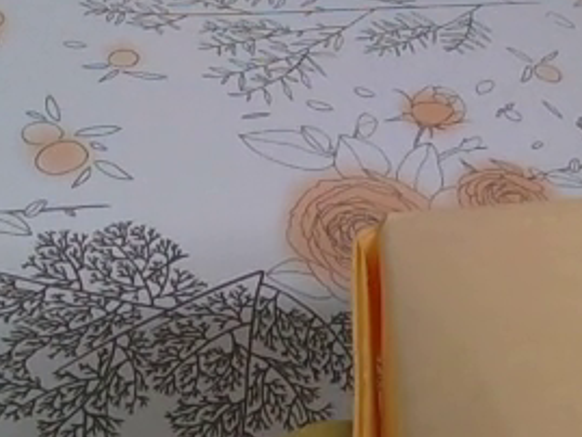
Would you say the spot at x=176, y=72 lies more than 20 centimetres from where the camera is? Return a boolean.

true

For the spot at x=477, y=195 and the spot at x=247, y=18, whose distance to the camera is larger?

The spot at x=247, y=18 is farther.

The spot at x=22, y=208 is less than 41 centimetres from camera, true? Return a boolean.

true

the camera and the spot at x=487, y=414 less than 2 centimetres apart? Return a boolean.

false

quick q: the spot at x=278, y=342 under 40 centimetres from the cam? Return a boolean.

true

